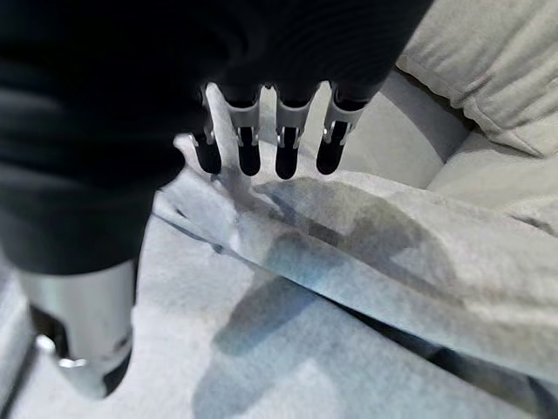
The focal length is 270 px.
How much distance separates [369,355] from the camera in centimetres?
9.6

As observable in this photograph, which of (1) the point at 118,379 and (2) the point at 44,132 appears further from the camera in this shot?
(1) the point at 118,379

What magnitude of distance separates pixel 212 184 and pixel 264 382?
0.306ft

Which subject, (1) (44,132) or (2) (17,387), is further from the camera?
(2) (17,387)

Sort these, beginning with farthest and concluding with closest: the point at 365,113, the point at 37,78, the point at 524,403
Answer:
the point at 365,113 > the point at 524,403 > the point at 37,78

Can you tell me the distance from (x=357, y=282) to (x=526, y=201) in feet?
1.002

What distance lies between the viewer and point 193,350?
9.9cm

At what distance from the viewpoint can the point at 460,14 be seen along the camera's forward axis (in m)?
0.308

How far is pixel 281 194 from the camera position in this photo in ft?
0.534

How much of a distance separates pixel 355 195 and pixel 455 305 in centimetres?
7.4

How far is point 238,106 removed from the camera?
4.77 inches

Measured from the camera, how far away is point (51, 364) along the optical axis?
0.121 m

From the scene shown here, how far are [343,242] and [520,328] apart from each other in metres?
0.074

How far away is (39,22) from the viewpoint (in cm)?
3.6

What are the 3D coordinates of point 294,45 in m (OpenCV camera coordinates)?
(0.007, -0.041, 0.063)

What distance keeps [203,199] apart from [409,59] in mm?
381

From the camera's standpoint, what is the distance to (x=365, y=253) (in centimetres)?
13.6

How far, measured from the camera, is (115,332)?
0.204 feet

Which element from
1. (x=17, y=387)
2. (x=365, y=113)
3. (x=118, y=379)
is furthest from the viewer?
(x=365, y=113)

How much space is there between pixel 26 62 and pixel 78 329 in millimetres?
48

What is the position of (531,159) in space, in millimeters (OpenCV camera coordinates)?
(318, -76, 327)

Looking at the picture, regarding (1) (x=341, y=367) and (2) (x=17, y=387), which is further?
(2) (x=17, y=387)

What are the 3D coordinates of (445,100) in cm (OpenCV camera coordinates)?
(28.8, -19.5, 44.1)
